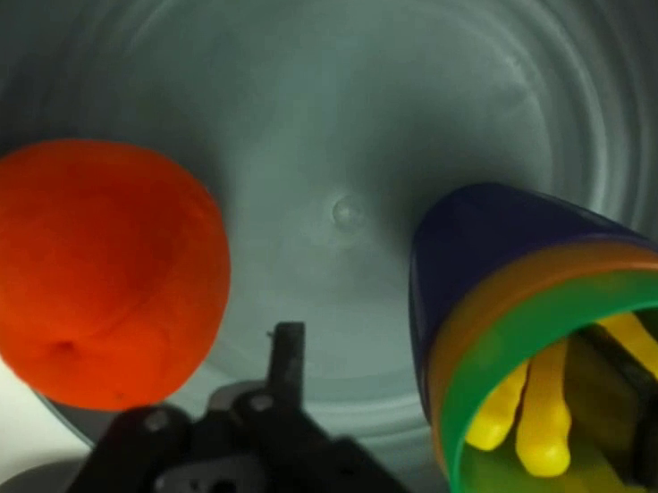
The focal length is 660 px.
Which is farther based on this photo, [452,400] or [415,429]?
[415,429]

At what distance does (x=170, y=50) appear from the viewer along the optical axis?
0.210 metres

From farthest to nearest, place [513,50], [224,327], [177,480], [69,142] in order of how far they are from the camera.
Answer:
[224,327] > [513,50] > [69,142] > [177,480]

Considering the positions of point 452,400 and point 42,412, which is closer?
point 452,400

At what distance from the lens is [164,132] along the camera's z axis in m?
0.222

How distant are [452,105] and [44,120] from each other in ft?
0.436

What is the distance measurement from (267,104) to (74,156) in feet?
0.230

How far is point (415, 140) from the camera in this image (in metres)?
0.231

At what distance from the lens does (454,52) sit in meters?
0.218

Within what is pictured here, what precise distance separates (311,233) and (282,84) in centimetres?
5.5

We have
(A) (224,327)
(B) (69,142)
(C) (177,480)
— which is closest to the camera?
(C) (177,480)

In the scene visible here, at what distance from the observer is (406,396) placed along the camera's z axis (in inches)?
10.75

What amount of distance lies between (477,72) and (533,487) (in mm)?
131

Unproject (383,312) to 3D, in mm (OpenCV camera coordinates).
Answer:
(21, 26, 259)

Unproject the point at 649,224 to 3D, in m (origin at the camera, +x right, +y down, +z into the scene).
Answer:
(0.112, -0.008, 0.234)

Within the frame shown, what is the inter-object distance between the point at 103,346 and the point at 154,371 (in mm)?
16

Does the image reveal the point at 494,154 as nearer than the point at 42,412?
Yes

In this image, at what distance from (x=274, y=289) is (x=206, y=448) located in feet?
0.453

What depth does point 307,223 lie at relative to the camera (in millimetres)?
241

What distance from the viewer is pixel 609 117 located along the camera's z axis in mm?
225

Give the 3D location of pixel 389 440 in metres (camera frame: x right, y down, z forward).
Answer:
(0.025, 0.081, 0.271)

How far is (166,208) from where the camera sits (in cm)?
18.0

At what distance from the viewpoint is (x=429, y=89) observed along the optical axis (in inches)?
8.78
